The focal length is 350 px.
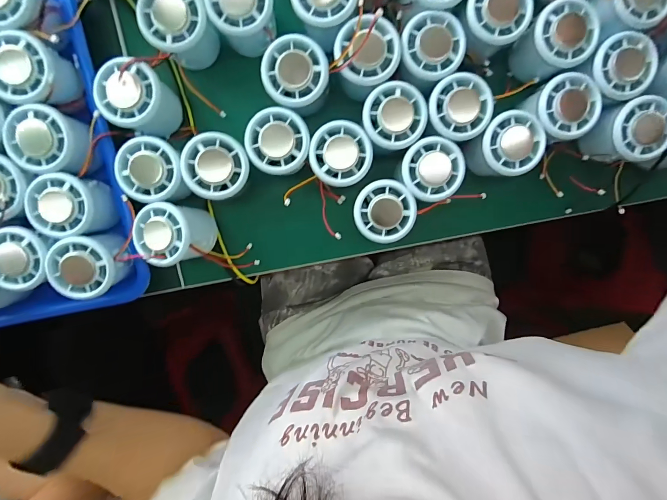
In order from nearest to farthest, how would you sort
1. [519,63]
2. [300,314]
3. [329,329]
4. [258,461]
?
[258,461] < [519,63] < [329,329] < [300,314]

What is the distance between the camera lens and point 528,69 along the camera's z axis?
34.5 centimetres

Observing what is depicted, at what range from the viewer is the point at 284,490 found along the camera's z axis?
22.7cm

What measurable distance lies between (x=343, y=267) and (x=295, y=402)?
279 mm

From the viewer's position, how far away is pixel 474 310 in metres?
0.489

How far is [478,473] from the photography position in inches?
8.13

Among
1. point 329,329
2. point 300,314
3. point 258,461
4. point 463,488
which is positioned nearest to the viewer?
point 463,488

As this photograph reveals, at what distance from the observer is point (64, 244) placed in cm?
31.5

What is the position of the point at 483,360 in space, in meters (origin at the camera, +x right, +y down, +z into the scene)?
(0.126, 0.094, 0.292)

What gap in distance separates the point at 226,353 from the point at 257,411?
0.519 m

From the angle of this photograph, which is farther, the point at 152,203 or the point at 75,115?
the point at 75,115

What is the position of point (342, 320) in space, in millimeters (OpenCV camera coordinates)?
(13, 100, 493)

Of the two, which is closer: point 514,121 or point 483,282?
point 514,121

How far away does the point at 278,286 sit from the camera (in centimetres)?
56.8

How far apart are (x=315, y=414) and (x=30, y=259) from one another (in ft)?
0.949

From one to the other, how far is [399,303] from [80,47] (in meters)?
0.453

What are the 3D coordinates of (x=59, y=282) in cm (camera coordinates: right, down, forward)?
(-24.7, 3.0, 31.9)

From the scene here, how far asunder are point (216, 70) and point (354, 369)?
13.18 inches

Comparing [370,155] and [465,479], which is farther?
[370,155]

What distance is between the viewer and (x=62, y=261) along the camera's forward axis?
315 mm

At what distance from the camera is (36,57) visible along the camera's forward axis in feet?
0.977

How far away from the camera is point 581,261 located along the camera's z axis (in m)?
1.031

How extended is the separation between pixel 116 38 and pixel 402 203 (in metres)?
0.327
